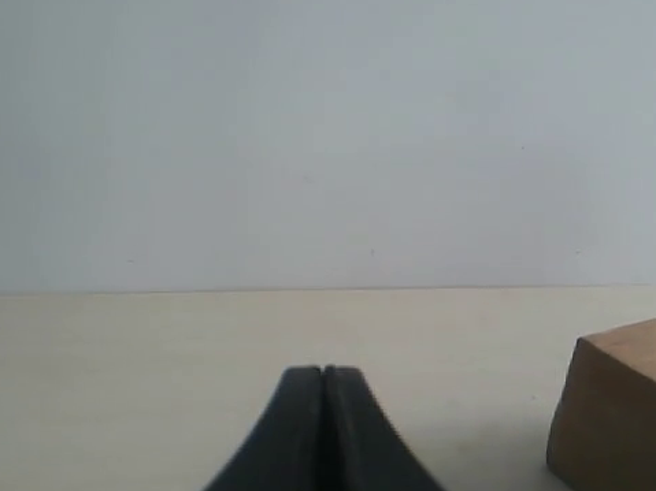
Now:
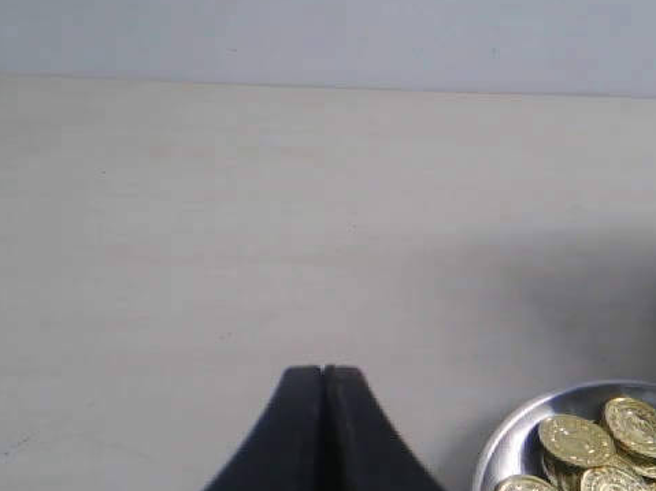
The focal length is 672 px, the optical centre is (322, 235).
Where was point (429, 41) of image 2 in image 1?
[313, 246]
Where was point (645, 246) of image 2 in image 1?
[519, 435]
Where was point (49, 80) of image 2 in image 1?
out of view
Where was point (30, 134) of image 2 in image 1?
out of view
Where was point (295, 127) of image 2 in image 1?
[189, 334]
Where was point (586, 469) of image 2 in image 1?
out of view
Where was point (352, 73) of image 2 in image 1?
[245, 277]
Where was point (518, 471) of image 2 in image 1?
out of view
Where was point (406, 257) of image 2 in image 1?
hidden
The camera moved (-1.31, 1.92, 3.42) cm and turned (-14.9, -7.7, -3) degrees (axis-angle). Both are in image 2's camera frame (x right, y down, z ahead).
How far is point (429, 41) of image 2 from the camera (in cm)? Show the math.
In image 1: (313, 246)
Lens distortion: small
Without the rotation = (313, 246) rotated by (14.9, 7.7, 3) degrees = (409, 69)
Disparity in y = 69 - 41 = 28 px
Pixels from centre = 69 - 235 = -166 px
Depth = (focal length · move down - pixels from centre · move ahead) / disparity = (672 · 1.92 - (-166) · 3.42) / 28 = (1290.24 - (-567.72)) / 28 = 1857.96 / 28 = 66.4 cm
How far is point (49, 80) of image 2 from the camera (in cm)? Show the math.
In image 1: out of view, so can't triangulate
Estimated depth ≈ 65.9 cm
